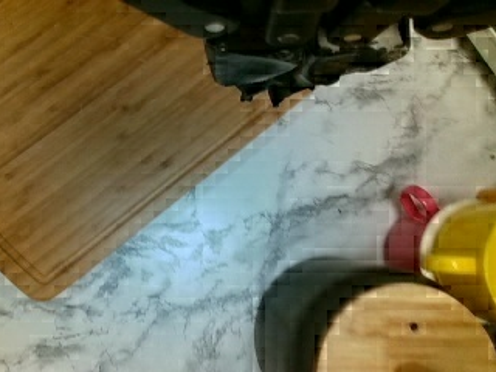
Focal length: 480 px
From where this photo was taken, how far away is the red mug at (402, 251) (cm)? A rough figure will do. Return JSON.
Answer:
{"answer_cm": 48}
